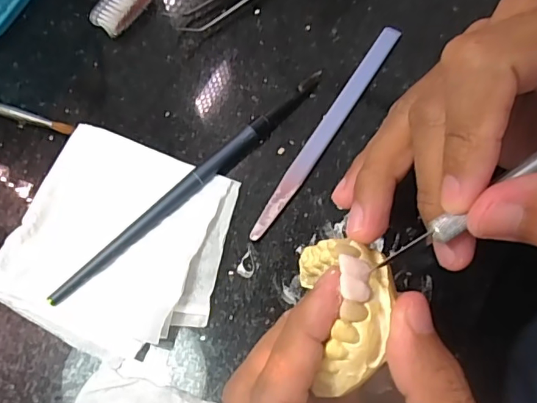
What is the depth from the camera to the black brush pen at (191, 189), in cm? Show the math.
Edge pixels: (47, 302), (318, 83)
Actual size parallel to the image plane ≈ 16.6 cm
Size in pixels = √((318 - 47)² + (302 - 83)²) = 348 px
Focal length ≈ 490 px
Distance = focal length × actual size / size in pixels = 490 × 16.6 / 348 = 23.4 cm
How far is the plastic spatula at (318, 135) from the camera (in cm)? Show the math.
Edge pixels: (394, 28), (251, 240)
Actual size parallel to the image plane ≈ 12.8 cm
Size in pixels = √((394 - 251)² + (240 - 28)²) = 256 px
Distance = focal length × actual size / size in pixels = 490 × 12.8 / 256 = 24.5 cm
